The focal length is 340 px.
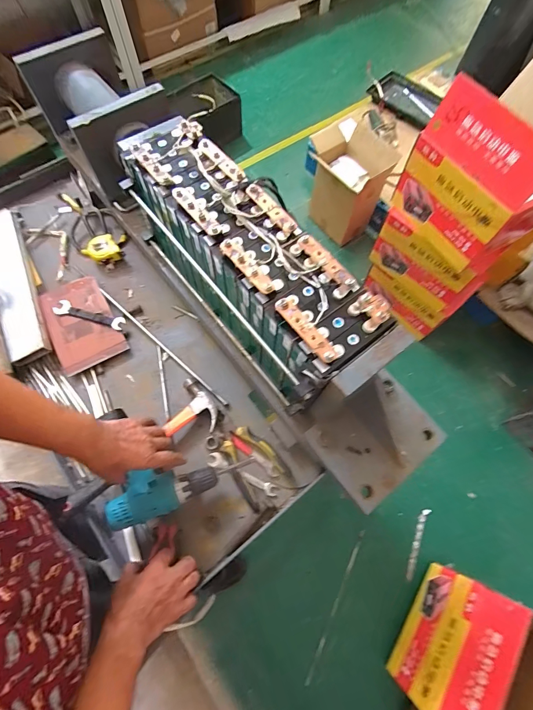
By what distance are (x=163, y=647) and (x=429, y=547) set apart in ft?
3.116

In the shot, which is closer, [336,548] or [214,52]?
[336,548]

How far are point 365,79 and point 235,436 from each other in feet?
8.174

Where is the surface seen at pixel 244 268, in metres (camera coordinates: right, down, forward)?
(-0.031, -0.120, 0.468)

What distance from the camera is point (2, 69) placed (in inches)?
74.49

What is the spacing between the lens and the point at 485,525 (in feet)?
4.037

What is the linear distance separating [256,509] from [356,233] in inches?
57.52

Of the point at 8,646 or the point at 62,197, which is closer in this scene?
the point at 8,646

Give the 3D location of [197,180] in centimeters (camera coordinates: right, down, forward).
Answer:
(-11.1, -27.9, 54.1)

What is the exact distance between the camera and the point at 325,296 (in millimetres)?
460

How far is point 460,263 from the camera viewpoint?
1068 millimetres

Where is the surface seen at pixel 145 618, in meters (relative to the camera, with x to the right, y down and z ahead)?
(-0.168, 0.365, 0.466)

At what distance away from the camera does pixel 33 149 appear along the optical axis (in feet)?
5.428

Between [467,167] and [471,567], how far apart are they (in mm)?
1279

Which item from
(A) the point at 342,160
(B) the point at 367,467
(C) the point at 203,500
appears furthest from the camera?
(A) the point at 342,160

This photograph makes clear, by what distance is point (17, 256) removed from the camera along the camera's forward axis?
85.7cm

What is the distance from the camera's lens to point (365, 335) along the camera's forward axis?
449 mm

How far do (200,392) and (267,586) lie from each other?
2.970ft

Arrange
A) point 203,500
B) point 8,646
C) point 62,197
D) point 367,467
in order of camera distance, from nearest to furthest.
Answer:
point 8,646 < point 367,467 < point 203,500 < point 62,197

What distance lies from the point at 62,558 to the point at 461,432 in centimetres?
140.6

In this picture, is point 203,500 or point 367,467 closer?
point 367,467

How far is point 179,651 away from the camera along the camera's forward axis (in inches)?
42.15

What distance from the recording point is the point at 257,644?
1122mm
